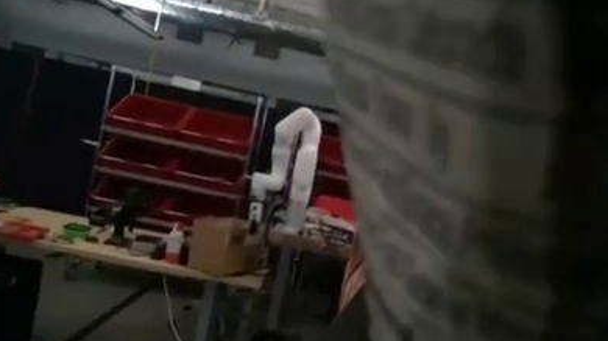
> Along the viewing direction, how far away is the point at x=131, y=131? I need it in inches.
164.0 inches
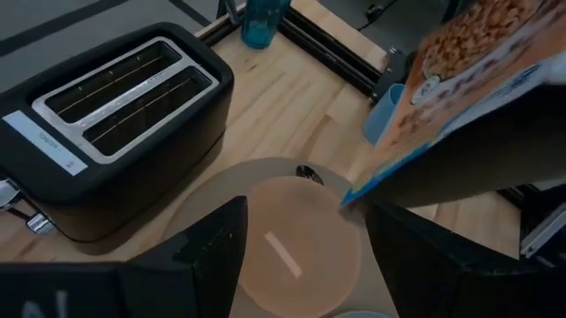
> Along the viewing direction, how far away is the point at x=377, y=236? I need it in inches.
3.7 inches
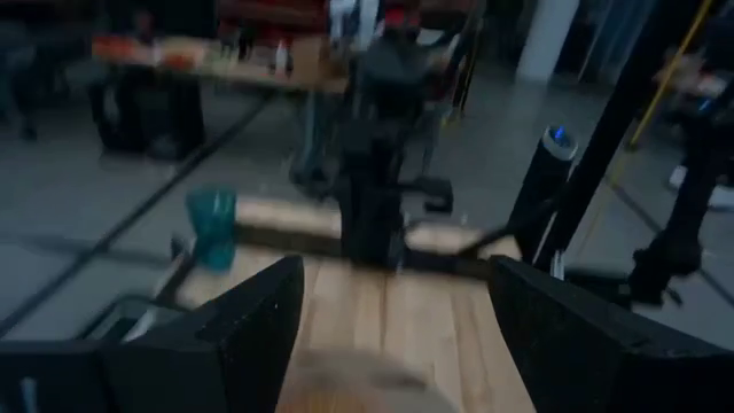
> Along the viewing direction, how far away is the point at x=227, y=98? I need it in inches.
164.2 inches
